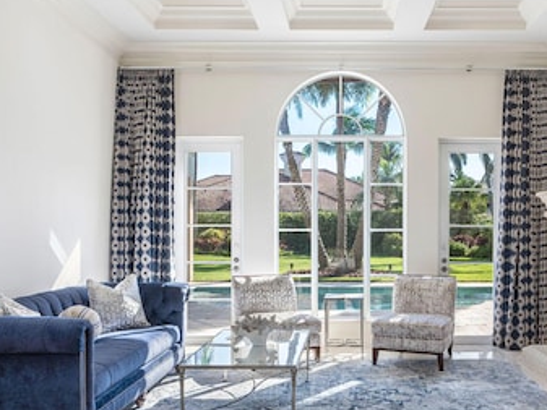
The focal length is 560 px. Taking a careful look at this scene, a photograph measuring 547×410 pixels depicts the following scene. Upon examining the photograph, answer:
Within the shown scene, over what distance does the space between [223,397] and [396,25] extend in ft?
12.6

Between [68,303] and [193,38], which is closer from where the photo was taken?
[68,303]

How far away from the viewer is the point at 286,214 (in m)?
6.41

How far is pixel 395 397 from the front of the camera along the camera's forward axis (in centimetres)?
419

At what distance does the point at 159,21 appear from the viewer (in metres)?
5.98

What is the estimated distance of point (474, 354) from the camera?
563 cm

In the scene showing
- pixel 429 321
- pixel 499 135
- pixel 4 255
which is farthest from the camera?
pixel 499 135

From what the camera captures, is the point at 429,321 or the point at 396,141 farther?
the point at 396,141

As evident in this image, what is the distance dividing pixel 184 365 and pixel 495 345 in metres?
3.74

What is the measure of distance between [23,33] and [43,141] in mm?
853

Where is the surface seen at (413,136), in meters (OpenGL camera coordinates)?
(1.58, 0.77, -6.14)

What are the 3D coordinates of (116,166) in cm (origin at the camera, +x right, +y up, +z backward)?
(-167, 41, -631)

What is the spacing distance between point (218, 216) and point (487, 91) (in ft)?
11.0

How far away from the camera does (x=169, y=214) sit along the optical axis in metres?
6.24

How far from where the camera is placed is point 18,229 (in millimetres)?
4519

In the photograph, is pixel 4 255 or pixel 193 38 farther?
pixel 193 38

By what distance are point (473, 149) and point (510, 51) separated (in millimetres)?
1140

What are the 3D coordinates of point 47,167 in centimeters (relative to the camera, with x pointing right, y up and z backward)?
(-188, 31, -501)

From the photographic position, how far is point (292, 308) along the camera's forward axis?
19.1 feet

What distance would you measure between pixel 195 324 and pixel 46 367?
10.6ft

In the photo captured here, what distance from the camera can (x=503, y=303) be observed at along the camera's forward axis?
18.9 ft

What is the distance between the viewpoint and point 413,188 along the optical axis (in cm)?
612

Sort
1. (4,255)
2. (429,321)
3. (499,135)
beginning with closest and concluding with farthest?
1. (4,255)
2. (429,321)
3. (499,135)
